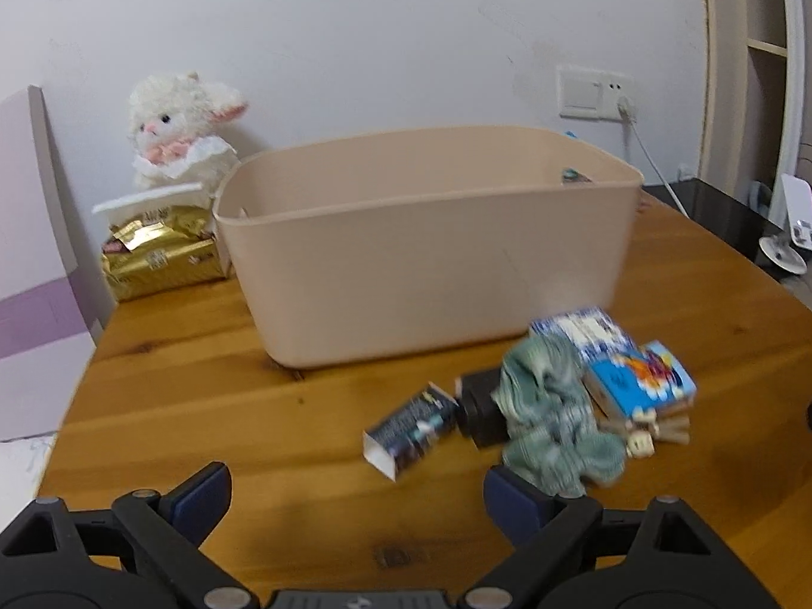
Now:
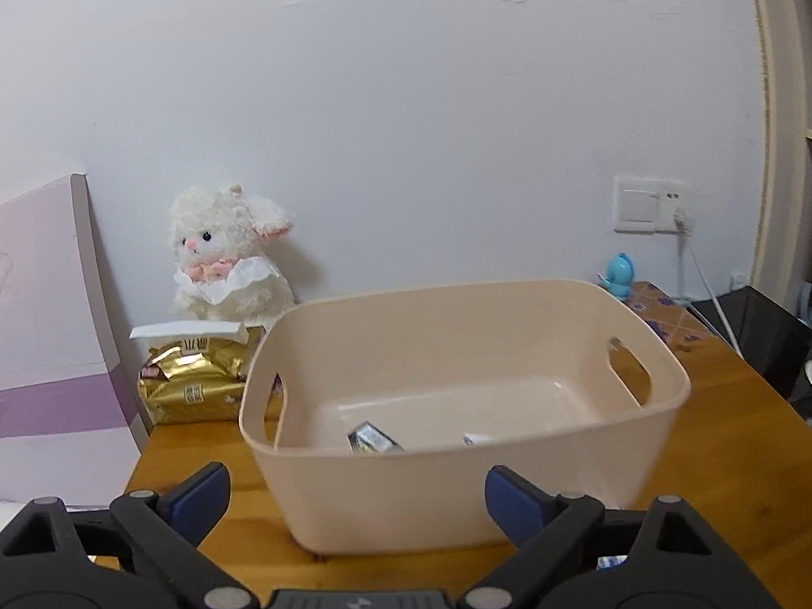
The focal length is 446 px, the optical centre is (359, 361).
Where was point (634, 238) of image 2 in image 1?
[579, 124]
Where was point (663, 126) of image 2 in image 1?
[603, 23]
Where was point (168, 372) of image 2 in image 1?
[130, 244]
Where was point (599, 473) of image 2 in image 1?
[571, 252]
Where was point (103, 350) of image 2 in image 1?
[61, 255]
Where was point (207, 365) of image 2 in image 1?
[169, 232]
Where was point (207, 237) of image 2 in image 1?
[166, 119]
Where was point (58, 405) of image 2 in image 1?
[17, 322]
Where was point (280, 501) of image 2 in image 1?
[255, 299]
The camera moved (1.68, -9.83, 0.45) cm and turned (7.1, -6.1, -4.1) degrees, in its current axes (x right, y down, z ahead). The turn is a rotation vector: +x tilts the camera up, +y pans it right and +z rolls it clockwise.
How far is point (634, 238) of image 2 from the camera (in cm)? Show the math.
In image 1: (579, 124)
Lens distortion: too large to triangulate
Estimated depth ≈ 61.2 cm
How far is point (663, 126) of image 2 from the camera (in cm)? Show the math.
In image 1: (603, 23)
Lens distortion: too large to triangulate
Estimated depth ≈ 51.0 cm
